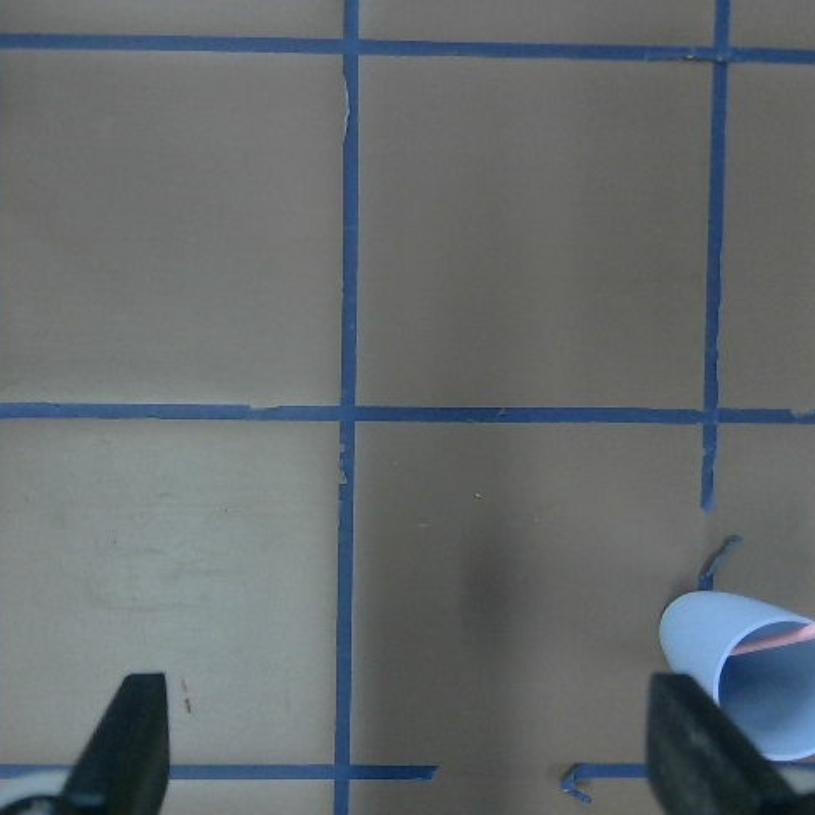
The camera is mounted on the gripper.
- If the end effector travels 13 cm straight along where it's pointed, does it stop short of the cup at pixel (764, 678)? Reply YES or NO.
- YES
- How much lateral travel brings the tool tip in line with the cup at pixel (764, 678)? [cm]
- right by 24.8 cm
